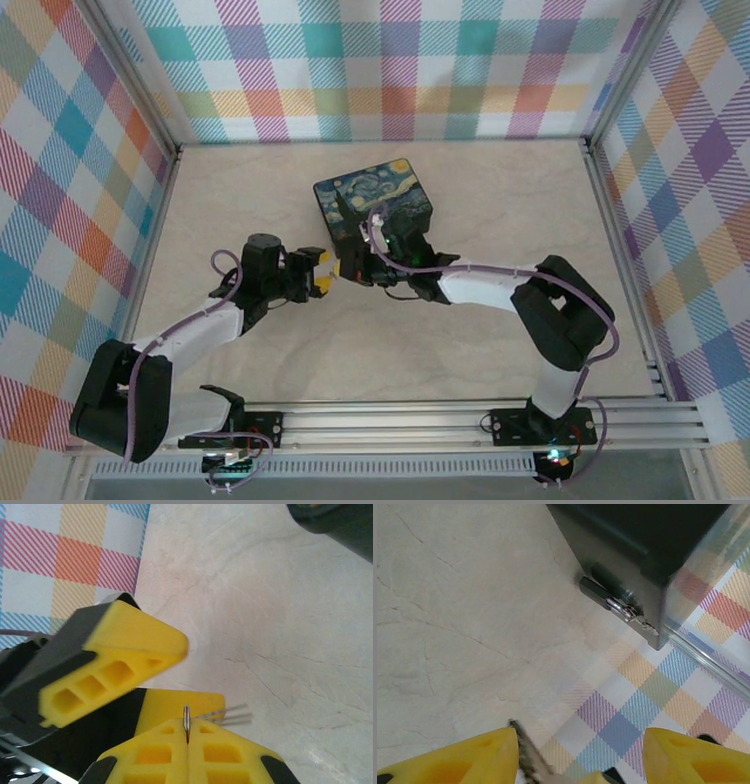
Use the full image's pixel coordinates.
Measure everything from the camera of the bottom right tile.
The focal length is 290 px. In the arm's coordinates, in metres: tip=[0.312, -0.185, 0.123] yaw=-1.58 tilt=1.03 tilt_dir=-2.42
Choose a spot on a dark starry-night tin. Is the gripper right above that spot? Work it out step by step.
Dark starry-night tin: pixel (656, 507)
Where the gripper would land: (394, 567)
Gap right in the picture: about 0.096 m
Gap up in the picture: about 0.005 m
Picture right, in the arm's axes = (cos(yaw), sin(yaw)) = (cos(-1.58), sin(-1.58)) = (-0.009, -1.000)
Picture up, in the arm's axes = (-sin(yaw), cos(yaw)) = (1.000, -0.009)
Move = gap right * picture right + gap up * picture up = 0.096 * (-0.009, -1.000) + 0.005 * (1.000, -0.009) = (0.004, -0.096) m
Goal = tip + move = (0.312, -0.185) + (0.004, -0.096) = (0.316, -0.281) m
Distance to move = sqrt(0.004^2 + (-0.096)^2) = 0.096 m
Lined up (within 0.02 m)? 0.096 >= 0.02, so no
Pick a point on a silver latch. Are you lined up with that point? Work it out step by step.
Silver latch: pixel (619, 606)
Where the gripper would land: (394, 567)
Gap right in the picture: about 0.106 m
Gap up in the picture: about -0.111 m
Picture right, in the arm's axes = (cos(yaw), sin(yaw)) = (cos(-1.58), sin(-1.58)) = (-0.009, -1.000)
Picture up, in the arm's axes = (-sin(yaw), cos(yaw)) = (1.000, -0.009)
Move = gap right * picture right + gap up * picture up = 0.106 * (-0.009, -1.000) + (-0.111) * (1.000, -0.009) = (-0.112, -0.105) m
Goal = tip + move = (0.312, -0.185) + (-0.112, -0.105) = (0.200, -0.290) m
Distance to move = sqrt((-0.112)^2 + (-0.105)^2) = 0.154 m
Lined up (within 0.02 m)? 0.154 >= 0.02, so no
